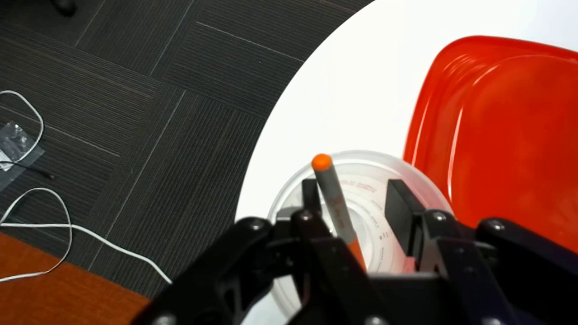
Distance from camera to the spot at column 112, row 287: does it exceed 230 cm? Yes or no? No.
How far does the camera sit from the spot at column 243, row 62, in centimetres? Reply in plain English. The range from the camera to the spot at column 243, row 62 is 110.3 cm.
does the camera sit more than 17 cm from the spot at column 347, row 102
Yes or no? Yes.
What is the distance between the camera and the spot at column 99, row 99, in centimetres? Reply in plain English. From where the picture was taken, the spot at column 99, row 99 is about 107.3 cm away.
